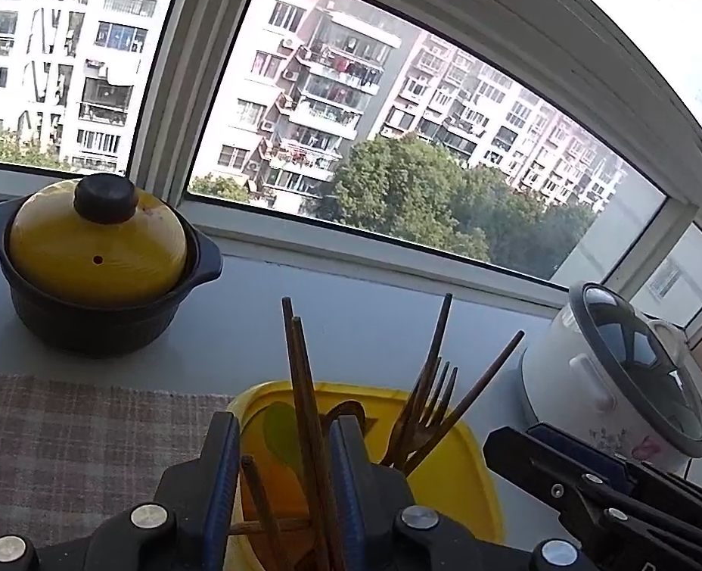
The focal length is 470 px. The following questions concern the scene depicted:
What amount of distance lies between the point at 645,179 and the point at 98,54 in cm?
87.6

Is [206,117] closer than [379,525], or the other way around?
[379,525]

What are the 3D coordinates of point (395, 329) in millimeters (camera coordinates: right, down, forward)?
(53, 51, 555)

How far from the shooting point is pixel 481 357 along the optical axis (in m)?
0.60

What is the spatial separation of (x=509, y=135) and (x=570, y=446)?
50.5cm

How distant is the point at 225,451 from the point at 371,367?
1.285ft

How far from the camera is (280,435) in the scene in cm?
22.8

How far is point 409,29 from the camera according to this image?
457 millimetres

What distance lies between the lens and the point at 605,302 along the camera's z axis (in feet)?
1.76

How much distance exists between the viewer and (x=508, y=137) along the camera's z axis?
1.958 feet

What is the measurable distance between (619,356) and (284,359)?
0.38 meters

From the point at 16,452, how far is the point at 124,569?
0.27 meters

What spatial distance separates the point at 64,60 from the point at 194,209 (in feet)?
0.76

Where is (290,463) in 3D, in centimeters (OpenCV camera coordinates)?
(-3.1, 9.6, 23.7)

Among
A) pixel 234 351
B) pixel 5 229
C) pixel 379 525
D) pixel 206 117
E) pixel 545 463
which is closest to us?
pixel 379 525

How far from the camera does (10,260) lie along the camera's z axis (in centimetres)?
26.9

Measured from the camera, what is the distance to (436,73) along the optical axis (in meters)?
0.50

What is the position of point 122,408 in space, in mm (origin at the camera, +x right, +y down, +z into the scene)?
(-168, 91, 308)

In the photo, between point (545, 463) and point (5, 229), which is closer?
point (545, 463)

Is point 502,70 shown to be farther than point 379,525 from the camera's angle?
Yes

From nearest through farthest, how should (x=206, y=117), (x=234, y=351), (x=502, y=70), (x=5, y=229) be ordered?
(x=5, y=229) → (x=234, y=351) → (x=206, y=117) → (x=502, y=70)

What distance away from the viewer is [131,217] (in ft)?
1.05

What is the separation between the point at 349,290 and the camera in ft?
1.87
